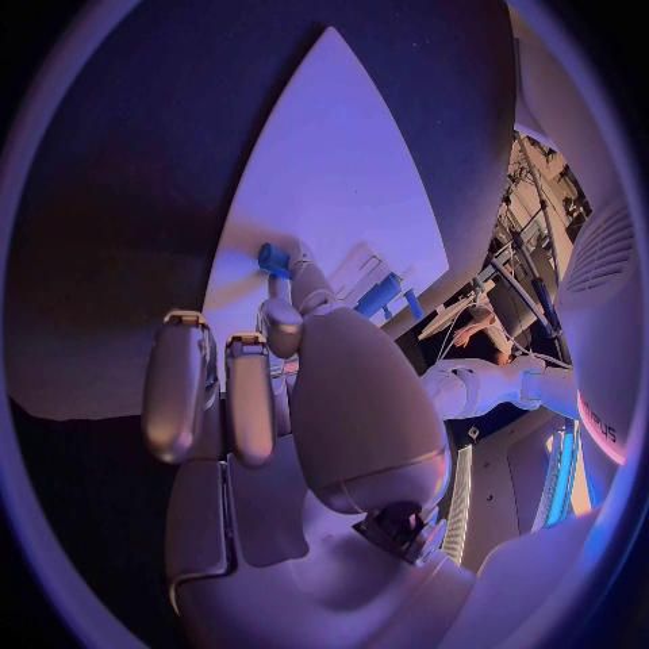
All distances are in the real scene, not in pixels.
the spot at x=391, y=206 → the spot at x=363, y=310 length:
10.1 cm
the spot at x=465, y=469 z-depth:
180.3 cm
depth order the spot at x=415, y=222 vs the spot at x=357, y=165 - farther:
The spot at x=415, y=222
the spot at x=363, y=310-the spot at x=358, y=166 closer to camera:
The spot at x=358, y=166
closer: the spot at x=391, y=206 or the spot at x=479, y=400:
The spot at x=391, y=206
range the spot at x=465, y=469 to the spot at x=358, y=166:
323.7 cm
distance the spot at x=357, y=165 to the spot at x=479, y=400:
46.6 cm
